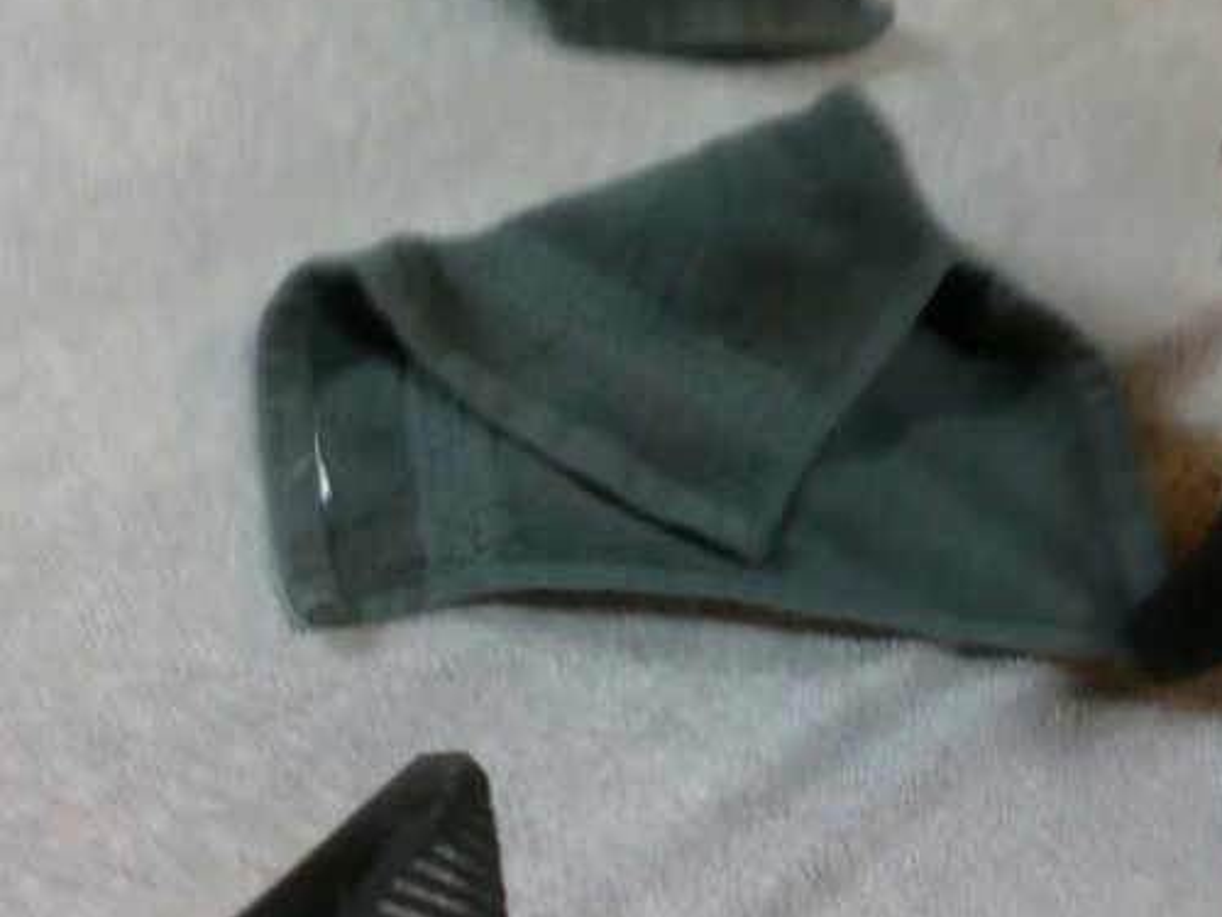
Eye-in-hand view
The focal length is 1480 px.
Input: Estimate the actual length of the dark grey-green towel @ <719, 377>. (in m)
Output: Around 0.277 m.
